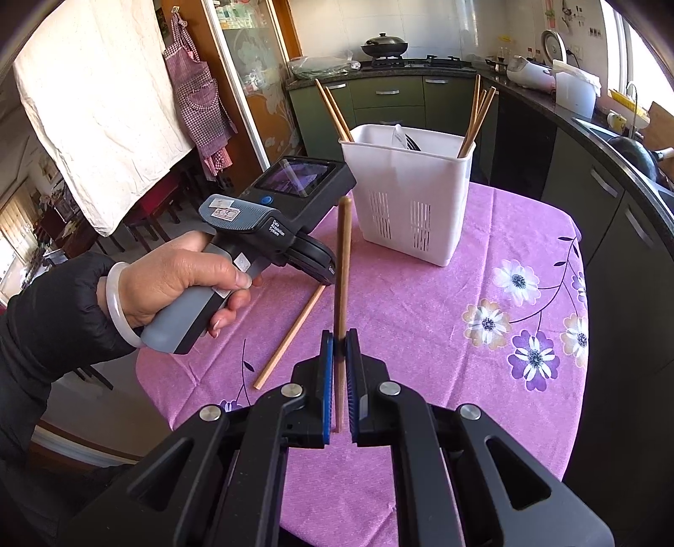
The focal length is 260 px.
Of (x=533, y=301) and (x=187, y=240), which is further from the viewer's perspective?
(x=533, y=301)

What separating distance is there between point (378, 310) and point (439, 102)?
1.64m

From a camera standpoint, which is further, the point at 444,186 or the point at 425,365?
the point at 425,365

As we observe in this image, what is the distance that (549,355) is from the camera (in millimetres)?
211

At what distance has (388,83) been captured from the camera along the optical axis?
125.7cm

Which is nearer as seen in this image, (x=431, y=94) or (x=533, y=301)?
(x=533, y=301)

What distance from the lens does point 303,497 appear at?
0.18 metres

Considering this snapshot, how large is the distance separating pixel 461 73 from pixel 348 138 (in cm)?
156.7

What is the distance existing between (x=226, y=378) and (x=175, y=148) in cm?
123.2

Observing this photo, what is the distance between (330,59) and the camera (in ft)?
4.24

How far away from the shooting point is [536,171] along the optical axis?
0.78 metres

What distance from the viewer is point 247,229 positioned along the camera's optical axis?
166 millimetres

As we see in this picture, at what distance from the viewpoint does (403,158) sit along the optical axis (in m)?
0.23

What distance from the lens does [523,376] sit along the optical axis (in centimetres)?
20.8

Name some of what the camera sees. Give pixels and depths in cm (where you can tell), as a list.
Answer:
- dark brown chopstick (343,253)
- checked apron (194,97): 90.2 cm
- white cloth (93,105)
- holder (411,202): 27.0 cm
- pale chopstick (291,337): 30.0 cm
- dark counter (609,155)

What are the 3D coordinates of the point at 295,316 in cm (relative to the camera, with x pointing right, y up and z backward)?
(-4.8, -4.9, -32.2)

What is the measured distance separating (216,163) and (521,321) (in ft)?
4.87

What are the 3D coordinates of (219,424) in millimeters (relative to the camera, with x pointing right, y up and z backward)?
(-34, -43, -61)
